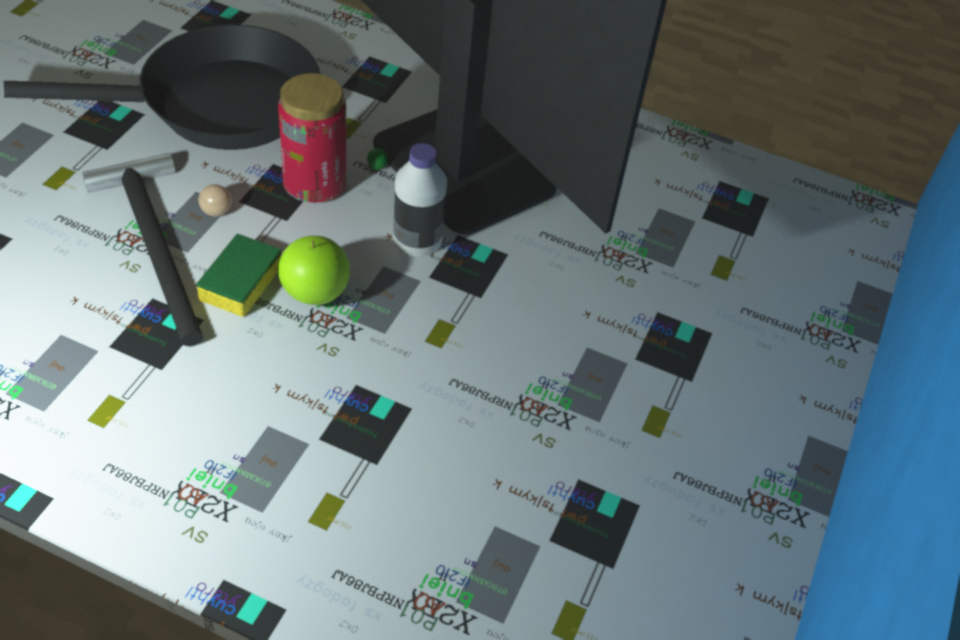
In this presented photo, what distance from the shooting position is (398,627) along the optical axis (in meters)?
1.087

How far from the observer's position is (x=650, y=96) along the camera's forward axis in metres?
3.042

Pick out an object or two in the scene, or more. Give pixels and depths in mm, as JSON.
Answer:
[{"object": "hammer", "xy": [151, 233], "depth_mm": 1358}, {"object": "ball", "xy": [377, 159], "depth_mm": 1481}]

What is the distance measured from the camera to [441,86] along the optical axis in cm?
141.8

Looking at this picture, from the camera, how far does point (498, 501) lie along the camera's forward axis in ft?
3.895

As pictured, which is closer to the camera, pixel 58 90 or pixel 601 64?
pixel 601 64

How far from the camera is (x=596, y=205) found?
4.241 ft

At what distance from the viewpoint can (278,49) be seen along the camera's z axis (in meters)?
1.606

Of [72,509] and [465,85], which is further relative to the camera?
[465,85]

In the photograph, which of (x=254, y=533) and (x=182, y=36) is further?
(x=182, y=36)

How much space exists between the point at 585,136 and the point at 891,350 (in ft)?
1.345

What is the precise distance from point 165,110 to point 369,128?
0.276m

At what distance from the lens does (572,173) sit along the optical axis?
1306mm

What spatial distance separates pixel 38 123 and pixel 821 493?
109.0 centimetres

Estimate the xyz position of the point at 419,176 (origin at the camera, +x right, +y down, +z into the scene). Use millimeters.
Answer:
(-70, -167, 1322)

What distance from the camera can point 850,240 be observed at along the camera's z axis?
58.71 inches

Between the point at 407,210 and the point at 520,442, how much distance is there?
31.5 centimetres

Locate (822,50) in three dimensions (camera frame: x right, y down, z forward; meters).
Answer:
(0.981, -0.772, 3.248)
